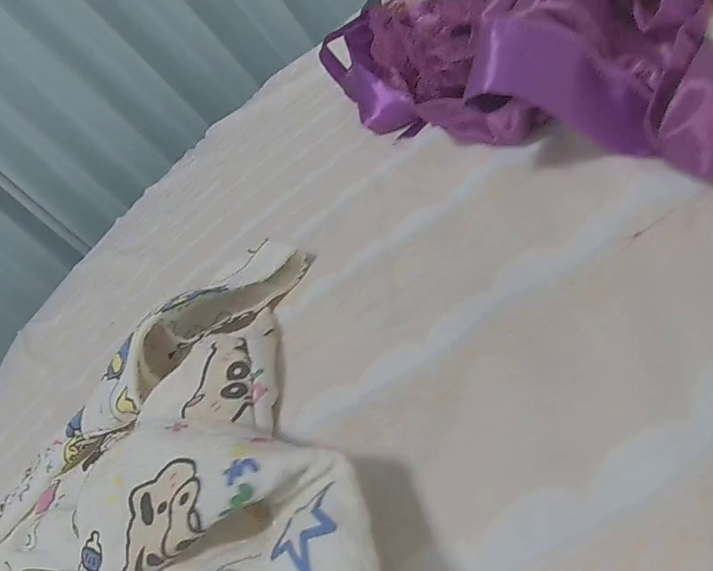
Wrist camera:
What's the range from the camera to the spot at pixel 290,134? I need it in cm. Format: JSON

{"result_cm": 49.9}

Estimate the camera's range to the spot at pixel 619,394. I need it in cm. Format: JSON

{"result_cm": 10.0}

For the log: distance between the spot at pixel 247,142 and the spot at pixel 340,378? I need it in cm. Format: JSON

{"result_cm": 54.5}

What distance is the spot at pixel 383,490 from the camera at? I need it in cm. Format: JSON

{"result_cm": 12.0}

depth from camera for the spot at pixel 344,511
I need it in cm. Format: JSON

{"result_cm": 9.9}

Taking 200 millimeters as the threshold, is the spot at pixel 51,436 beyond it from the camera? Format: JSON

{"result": true}

